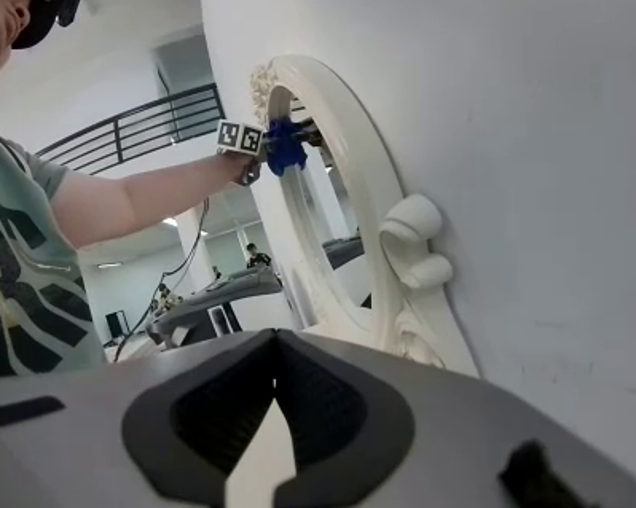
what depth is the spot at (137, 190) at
approx. 43.5 cm
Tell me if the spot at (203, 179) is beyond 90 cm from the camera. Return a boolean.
false
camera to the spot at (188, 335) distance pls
approx. 110.4 cm
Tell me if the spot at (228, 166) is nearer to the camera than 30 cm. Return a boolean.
false
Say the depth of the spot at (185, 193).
approx. 46.9 cm
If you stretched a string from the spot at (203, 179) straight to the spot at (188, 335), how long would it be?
approx. 94.7 cm
